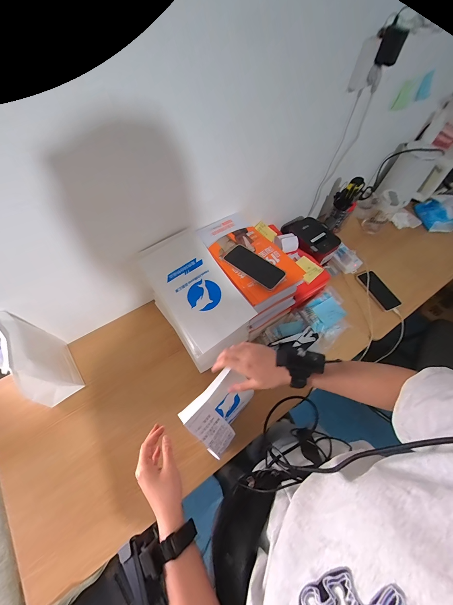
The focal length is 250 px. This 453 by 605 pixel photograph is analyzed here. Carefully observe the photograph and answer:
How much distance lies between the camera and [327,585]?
0.220 m

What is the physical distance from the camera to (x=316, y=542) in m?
0.262

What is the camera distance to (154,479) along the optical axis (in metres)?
0.392

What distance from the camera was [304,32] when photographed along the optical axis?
688mm

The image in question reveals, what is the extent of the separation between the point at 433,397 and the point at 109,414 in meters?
0.662

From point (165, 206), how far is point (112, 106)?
856 mm

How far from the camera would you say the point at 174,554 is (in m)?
0.337

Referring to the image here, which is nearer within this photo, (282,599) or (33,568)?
(282,599)

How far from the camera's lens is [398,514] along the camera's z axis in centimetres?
21.7

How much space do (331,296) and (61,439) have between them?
0.803 meters

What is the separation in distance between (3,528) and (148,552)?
0.429 m

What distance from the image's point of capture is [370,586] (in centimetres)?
19.6

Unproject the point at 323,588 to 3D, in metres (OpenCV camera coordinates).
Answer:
(0.085, 0.251, 0.221)

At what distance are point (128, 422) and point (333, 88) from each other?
105.6cm

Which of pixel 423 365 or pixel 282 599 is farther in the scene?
pixel 423 365

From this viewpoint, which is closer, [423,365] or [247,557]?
[247,557]

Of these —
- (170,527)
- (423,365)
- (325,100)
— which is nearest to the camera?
(170,527)

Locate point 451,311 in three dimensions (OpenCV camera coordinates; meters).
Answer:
(1.289, 0.052, 1.441)

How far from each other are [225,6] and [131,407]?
1191 millimetres

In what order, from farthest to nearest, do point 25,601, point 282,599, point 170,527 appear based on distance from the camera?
point 25,601
point 170,527
point 282,599

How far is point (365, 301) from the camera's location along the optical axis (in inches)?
32.42

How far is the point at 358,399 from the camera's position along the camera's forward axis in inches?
16.66

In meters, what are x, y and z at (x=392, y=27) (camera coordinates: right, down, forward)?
(0.369, -0.609, 0.558)
